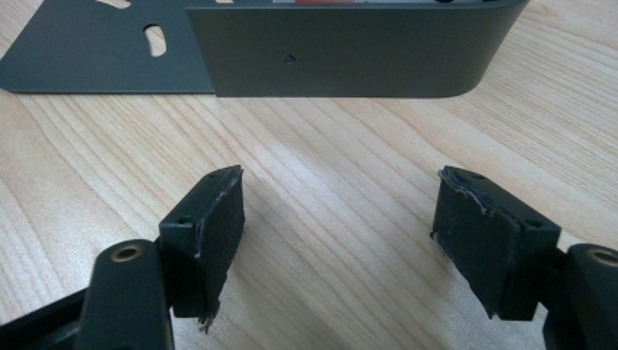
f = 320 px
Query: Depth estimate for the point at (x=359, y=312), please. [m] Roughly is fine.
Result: 0.09 m
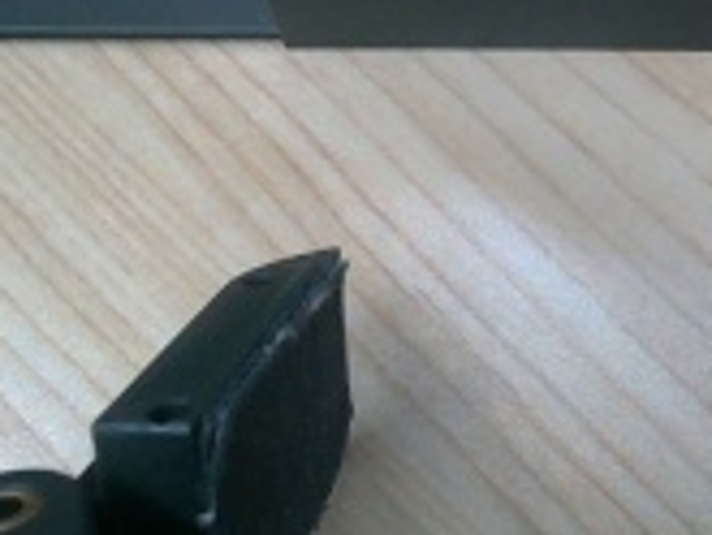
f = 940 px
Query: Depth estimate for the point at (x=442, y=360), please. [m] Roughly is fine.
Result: 0.11 m
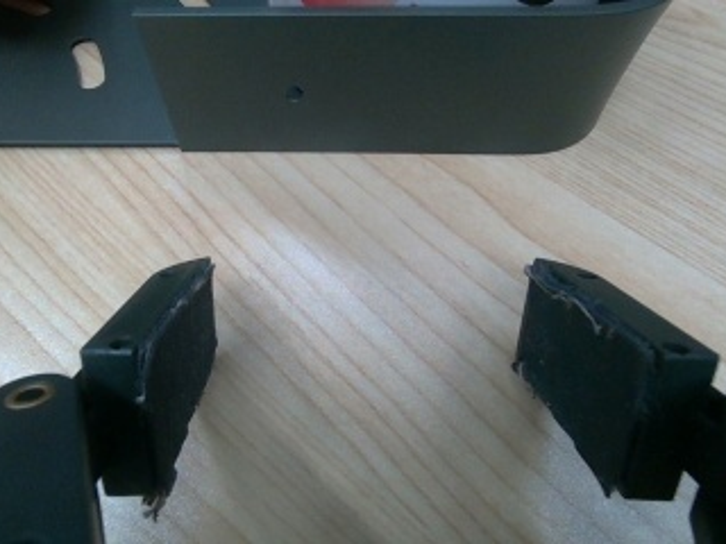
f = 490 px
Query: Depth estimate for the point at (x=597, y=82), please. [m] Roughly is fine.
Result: 0.12 m
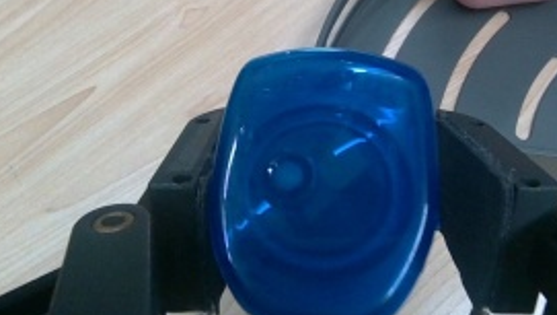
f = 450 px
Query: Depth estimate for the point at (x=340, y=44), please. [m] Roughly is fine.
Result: 0.25 m
